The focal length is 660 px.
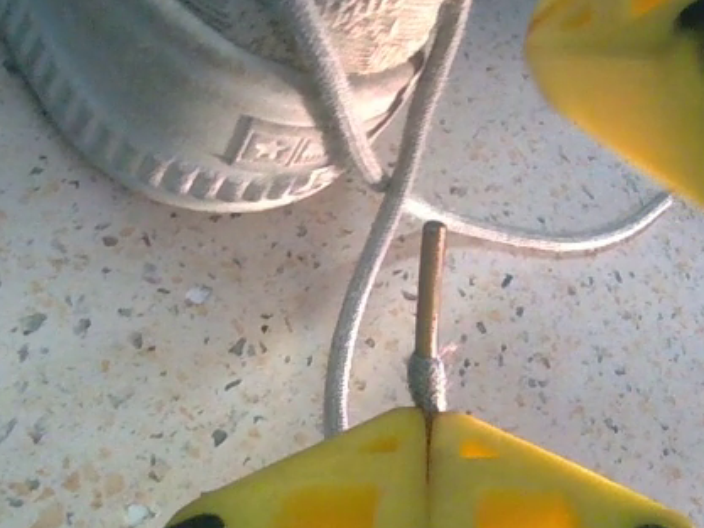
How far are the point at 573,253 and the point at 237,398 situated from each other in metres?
0.12

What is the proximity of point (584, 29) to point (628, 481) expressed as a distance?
0.14m

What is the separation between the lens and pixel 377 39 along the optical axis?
11.0 cm

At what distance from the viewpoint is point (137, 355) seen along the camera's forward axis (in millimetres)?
131

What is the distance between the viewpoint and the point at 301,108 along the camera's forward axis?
0.11 metres

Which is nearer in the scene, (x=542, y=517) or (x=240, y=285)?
(x=542, y=517)

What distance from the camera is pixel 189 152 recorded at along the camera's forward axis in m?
0.12

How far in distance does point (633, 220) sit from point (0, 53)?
0.19 metres

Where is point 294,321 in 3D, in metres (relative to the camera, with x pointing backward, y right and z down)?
(-0.148, -0.012, 0.012)

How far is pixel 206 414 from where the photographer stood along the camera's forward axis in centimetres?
13.3

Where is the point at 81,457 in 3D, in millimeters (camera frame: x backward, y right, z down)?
(-121, -46, 33)

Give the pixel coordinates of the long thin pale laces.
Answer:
(368,264)

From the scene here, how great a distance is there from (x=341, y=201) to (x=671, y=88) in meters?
0.10

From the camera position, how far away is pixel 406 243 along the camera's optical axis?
169 millimetres

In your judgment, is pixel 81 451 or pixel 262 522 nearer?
pixel 262 522

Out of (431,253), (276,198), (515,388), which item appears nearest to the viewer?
(431,253)

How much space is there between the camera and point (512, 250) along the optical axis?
0.616ft

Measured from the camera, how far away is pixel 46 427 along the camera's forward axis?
0.394 feet
